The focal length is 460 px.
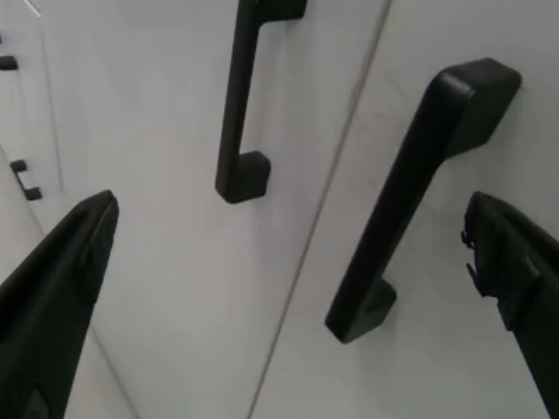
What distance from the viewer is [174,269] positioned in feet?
1.124

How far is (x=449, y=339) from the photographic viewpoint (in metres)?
0.153

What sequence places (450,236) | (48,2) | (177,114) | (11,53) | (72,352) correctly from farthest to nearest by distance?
(11,53)
(48,2)
(177,114)
(450,236)
(72,352)

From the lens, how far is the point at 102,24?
0.317m

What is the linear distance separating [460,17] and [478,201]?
4.8cm

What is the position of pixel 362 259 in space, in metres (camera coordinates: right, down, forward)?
(0.025, 0.016, 0.140)

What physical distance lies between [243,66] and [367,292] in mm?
89

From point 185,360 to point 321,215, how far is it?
0.255m

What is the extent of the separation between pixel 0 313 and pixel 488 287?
10.4cm

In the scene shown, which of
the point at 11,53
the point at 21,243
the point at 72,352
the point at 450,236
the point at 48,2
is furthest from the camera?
the point at 21,243

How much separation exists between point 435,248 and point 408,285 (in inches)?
0.77

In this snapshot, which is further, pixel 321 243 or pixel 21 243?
pixel 21 243

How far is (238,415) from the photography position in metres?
0.322

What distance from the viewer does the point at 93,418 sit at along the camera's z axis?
2.119 feet

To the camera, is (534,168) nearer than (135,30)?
Yes

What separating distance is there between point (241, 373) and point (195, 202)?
0.385 feet

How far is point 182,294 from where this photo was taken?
34.4 cm

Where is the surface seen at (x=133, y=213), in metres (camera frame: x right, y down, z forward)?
(-0.127, 0.004, 0.391)

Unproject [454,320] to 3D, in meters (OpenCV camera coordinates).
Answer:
(0.056, 0.036, 0.148)

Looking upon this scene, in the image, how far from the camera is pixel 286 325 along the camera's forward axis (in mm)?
234

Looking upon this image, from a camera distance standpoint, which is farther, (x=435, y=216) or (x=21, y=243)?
(x=21, y=243)

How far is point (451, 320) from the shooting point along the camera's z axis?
14.9cm

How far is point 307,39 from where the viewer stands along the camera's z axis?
164mm
